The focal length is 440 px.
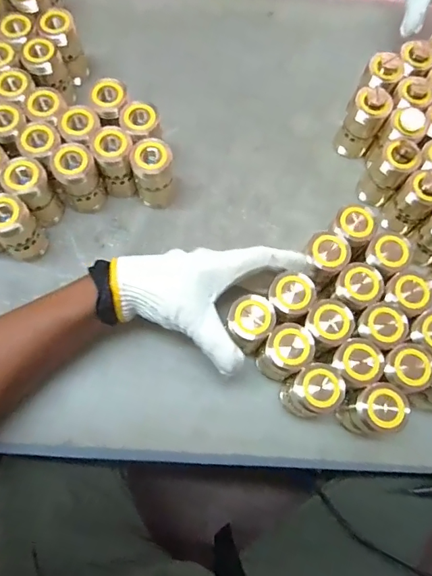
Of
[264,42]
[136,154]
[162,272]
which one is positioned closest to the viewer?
[162,272]

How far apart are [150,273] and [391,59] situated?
0.354 metres

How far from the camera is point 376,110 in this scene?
463 millimetres

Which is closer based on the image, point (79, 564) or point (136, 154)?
point (136, 154)

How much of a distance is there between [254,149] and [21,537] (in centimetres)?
51.6

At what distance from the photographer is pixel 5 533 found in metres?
0.495

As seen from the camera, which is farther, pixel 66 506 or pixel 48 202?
pixel 66 506

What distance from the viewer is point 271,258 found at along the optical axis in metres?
0.391

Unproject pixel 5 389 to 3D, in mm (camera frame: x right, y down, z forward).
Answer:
(-170, 82, 353)

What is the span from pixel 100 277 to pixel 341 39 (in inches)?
17.85

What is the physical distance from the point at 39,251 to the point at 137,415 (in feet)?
0.662

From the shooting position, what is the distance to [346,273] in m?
0.401

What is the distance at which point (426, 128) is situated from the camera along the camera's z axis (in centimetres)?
46.8

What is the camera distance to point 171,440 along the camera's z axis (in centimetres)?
41.0

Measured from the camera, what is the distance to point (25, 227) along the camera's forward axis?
1.354ft

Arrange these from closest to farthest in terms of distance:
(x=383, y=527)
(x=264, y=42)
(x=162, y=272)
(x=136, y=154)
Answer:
(x=162, y=272), (x=136, y=154), (x=383, y=527), (x=264, y=42)

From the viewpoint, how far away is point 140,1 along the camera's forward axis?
1.940ft

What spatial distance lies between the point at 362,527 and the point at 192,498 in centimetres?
72.5

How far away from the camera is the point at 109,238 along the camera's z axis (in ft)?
1.550

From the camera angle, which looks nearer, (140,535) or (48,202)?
(48,202)

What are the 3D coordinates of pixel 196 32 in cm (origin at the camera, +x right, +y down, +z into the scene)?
(-2.6, -34.6, 59.1)

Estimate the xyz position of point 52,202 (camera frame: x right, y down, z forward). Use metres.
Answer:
(-0.169, -0.089, 0.450)

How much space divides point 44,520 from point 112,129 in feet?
1.410
